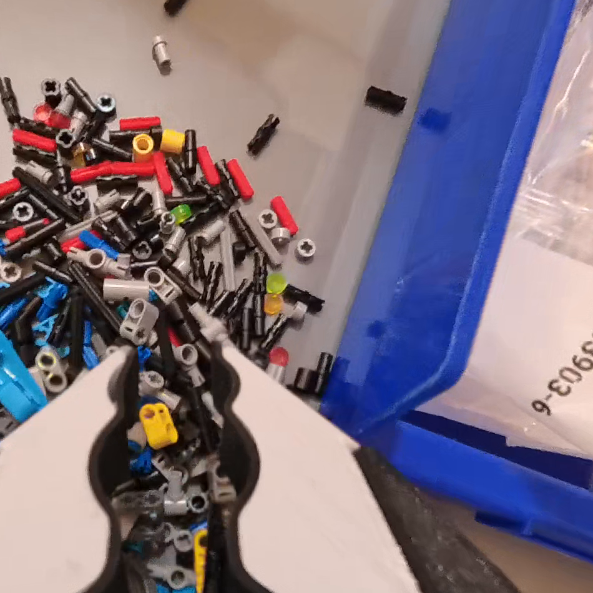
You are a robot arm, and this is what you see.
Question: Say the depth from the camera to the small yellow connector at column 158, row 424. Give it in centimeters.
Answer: around 15.9 cm

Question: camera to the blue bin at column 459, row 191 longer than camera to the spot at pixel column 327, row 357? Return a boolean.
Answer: false

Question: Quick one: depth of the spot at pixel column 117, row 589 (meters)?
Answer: around 0.060 m

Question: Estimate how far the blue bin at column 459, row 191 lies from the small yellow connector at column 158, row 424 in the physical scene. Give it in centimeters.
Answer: around 10.7 cm

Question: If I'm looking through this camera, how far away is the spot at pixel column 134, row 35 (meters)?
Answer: around 0.217 m

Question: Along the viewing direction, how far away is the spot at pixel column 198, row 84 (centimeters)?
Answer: around 22.0 cm

